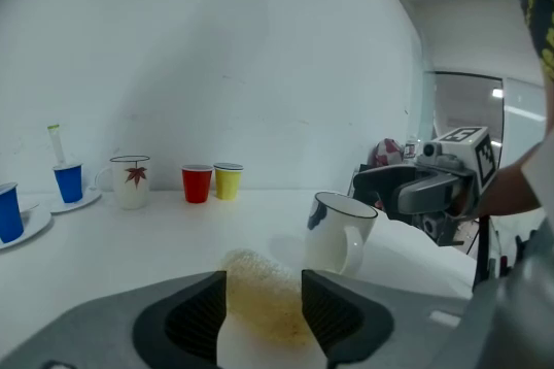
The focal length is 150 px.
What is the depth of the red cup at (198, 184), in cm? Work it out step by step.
True size ≈ 6.1 cm
Edge pixels: (182, 184), (210, 184)
Size in the image = 210 - 182 = 28 px
Depth = focal length * true size / size in the image = 150 * 6.1 / 28 = 32.7 cm
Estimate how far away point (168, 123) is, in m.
0.327
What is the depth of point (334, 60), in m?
0.456
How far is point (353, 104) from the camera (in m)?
0.579
